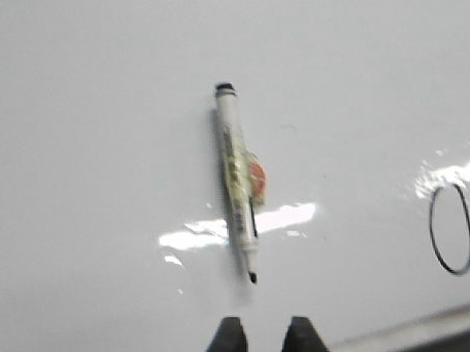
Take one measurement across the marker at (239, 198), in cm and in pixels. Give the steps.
True span: about 13.3 cm
Edges: (228, 83), (248, 276)
Span in the image = sqrt((248 - 228)^2 + (276 - 83)^2) = 194 px
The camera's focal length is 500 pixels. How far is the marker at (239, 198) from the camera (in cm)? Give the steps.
Distance from the camera = focal length * true span / span in the image = 500 * 13.3 / 194 = 34.3 cm
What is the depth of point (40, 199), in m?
0.334
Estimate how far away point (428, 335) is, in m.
0.390
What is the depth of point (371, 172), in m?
0.394
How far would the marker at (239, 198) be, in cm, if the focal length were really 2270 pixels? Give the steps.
Distance from the camera = focal length * true span / span in the image = 2270 * 13.3 / 194 = 155.6 cm
